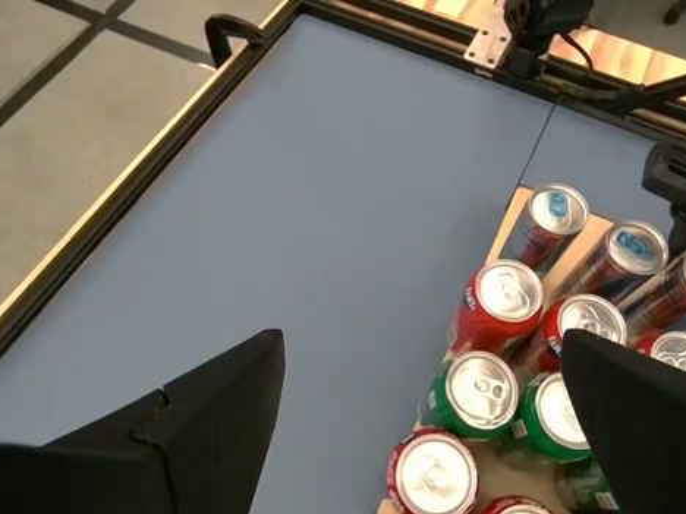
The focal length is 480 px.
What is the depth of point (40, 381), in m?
0.500
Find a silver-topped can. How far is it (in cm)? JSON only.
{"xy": [628, 257], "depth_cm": 39.5}
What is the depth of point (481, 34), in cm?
73.2
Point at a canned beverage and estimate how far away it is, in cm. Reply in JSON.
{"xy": [431, 466], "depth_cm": 32.4}
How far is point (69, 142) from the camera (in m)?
1.602
